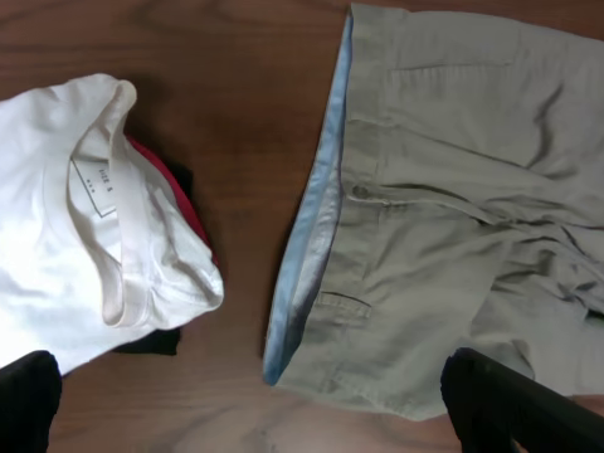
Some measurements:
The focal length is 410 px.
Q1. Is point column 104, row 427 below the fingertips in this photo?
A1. yes

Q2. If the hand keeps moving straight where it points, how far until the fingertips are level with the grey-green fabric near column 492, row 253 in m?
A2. 0.293 meters

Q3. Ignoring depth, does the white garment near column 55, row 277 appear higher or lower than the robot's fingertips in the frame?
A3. higher

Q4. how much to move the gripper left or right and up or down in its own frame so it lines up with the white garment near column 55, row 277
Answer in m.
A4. left by 0.137 meters, down by 0.084 meters

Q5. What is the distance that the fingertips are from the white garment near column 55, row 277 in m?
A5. 0.232 meters

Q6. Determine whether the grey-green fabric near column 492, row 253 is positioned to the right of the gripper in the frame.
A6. yes

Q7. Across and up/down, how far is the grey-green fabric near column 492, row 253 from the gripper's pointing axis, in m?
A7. right by 0.247 meters, down by 0.136 meters

